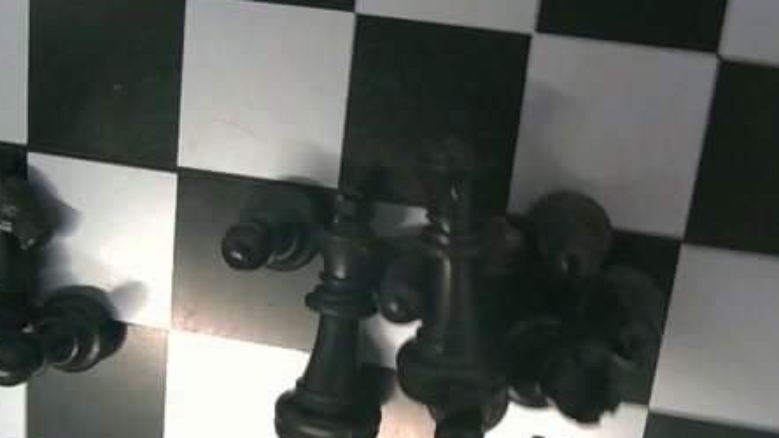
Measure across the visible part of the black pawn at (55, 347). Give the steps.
True span ≈ 2.2 cm
Edge pixels: (13, 385), (103, 306)
Span in pixels = √((103 − 13)² + (385 − 306)²) = 120 px
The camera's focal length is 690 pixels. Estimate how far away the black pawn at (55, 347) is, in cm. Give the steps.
Distance = focal length × true span ÷ span in pixels = 690 × 2.2 ÷ 120 = 12.7 cm
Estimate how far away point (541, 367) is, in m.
0.105
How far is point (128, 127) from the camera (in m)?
0.130
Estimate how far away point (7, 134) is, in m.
0.134
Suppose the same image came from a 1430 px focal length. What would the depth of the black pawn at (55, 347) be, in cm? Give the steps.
Distance = focal length × true span ÷ span in pixels = 1430 × 2.2 ÷ 120 = 26.2 cm
